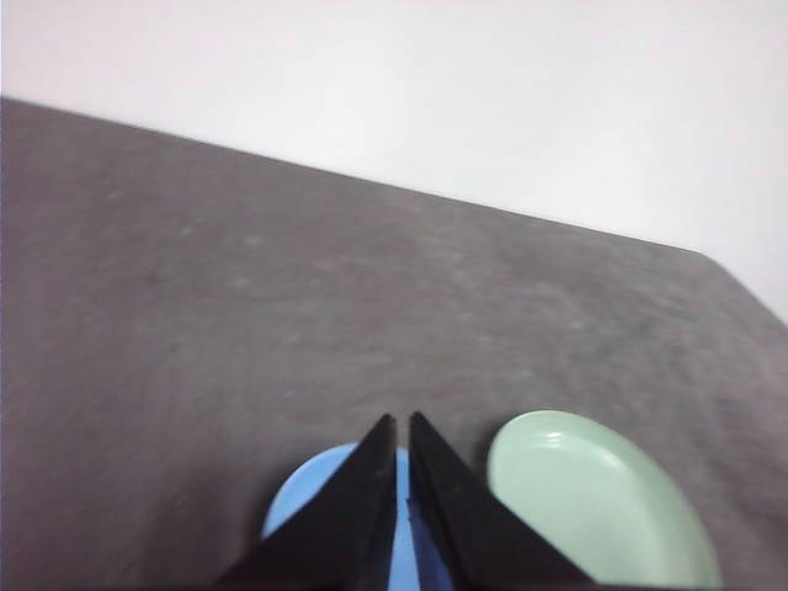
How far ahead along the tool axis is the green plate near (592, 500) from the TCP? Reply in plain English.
About 28.3 centimeters along the axis.

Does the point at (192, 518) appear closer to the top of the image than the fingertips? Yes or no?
No.

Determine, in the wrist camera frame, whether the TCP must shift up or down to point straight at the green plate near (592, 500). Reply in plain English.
Down in the wrist-cam view.

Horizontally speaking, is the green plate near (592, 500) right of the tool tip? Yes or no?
Yes

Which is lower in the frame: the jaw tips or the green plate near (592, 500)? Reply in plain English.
The green plate near (592, 500) is lower in the frame.

